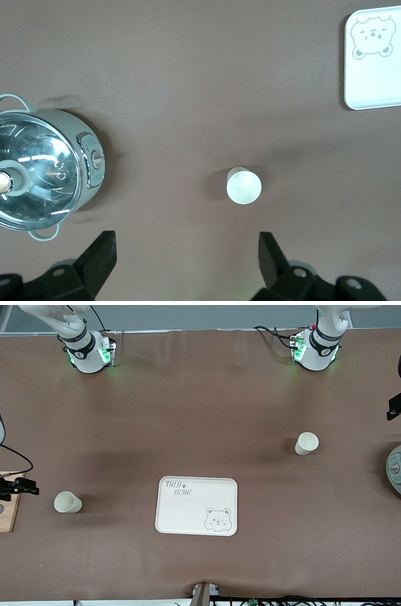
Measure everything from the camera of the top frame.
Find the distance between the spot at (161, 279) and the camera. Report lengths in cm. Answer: About 67.4 centimetres
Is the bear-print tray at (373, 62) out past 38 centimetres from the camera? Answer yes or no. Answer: Yes
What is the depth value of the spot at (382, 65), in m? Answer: About 0.570 metres
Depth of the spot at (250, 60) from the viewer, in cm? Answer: About 56.8 centimetres
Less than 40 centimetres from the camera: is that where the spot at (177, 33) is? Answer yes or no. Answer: No
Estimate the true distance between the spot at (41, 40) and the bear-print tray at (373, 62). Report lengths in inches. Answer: About 30.6 inches
